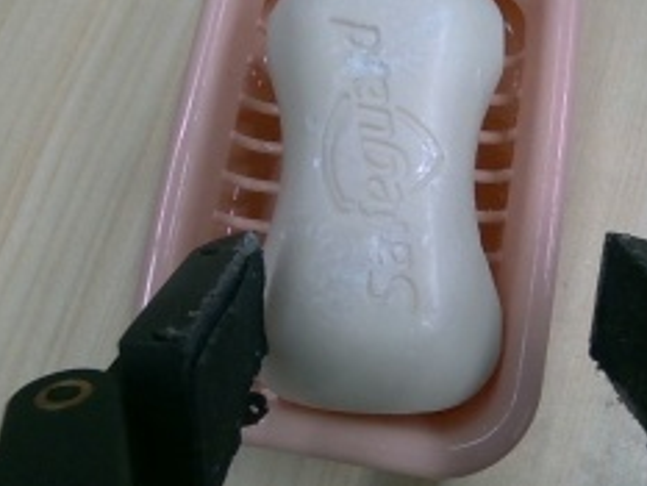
Is distance camera to the surface at column 229, row 120 smaller than 60 millimeters? Yes or no?
Answer: no
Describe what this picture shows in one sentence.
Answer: A white bar of Safeguard soap rests in a pink slatted dish on a pale wood-grain surface, with black gripper jaws on either side.
How far away from the viewer does the surface at column 184, row 409 sit? Tell me briefly.
Answer: Roughly 70 millimeters.
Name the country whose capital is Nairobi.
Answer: Kenya
Camera distance of the surface at column 515, row 295? Answer in a sentence.
Answer: Its depth is about 120 millimeters.
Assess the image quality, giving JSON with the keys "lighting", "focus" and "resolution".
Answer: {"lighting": "somewhat dim, with soft highlights on shiny surfaces", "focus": "slightly soft, but the main subject is clear", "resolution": "low"}
The surface at column 184, row 273 is it farther from camera than the pink soap dish seen at column 545, row 115? Yes or no?
Answer: no
